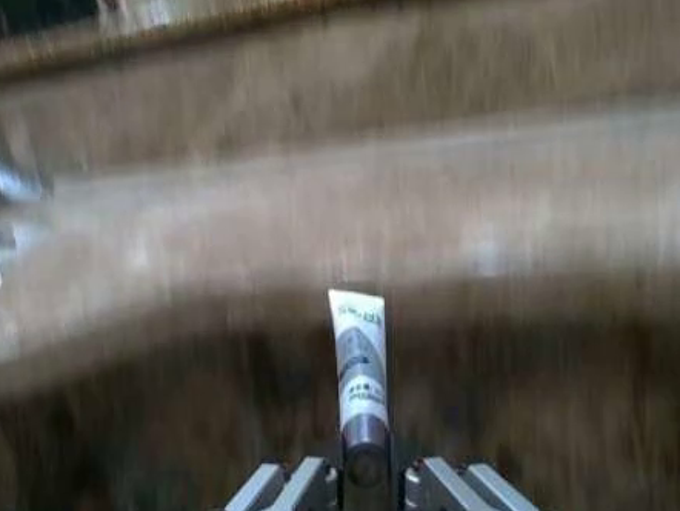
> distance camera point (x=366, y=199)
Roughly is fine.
Around 50 centimeters.
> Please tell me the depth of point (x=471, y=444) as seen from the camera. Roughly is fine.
Around 35 centimeters.
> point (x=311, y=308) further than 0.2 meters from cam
Yes.
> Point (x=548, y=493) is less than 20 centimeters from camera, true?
No.
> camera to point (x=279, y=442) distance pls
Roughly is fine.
Around 39 centimeters.
